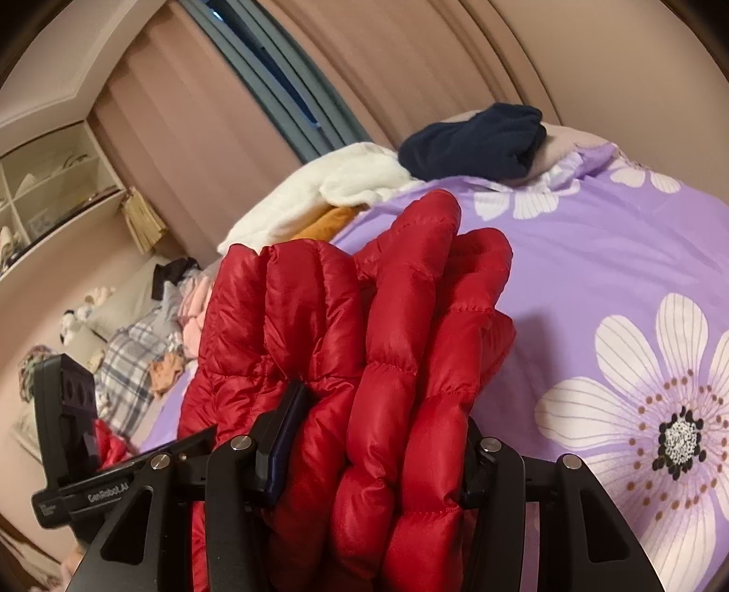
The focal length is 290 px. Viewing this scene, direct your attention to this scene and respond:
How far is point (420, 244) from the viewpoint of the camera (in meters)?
0.108

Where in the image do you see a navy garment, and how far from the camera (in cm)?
(474, 141), 39.7 cm

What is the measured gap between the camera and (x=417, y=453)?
2.85 inches

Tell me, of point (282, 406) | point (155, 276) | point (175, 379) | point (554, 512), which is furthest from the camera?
point (155, 276)

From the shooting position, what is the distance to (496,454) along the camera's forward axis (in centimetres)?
6.9

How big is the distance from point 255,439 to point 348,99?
1.302 metres

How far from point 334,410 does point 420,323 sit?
0.041 meters

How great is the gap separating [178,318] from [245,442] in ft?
2.819

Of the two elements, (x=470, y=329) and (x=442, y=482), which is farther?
(x=470, y=329)

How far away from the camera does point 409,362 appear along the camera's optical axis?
8.6 centimetres

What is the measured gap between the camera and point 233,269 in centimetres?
11.6

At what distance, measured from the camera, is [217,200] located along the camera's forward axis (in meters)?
1.389

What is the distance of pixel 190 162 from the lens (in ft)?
4.116

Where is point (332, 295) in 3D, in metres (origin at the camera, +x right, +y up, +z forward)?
(-0.012, 0.000, 0.113)

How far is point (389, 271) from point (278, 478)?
0.262 ft

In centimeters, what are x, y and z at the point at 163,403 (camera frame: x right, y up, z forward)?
(-59.0, -30.1, 65.0)

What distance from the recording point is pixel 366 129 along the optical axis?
1091mm

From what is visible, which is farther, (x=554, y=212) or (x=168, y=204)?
(x=168, y=204)
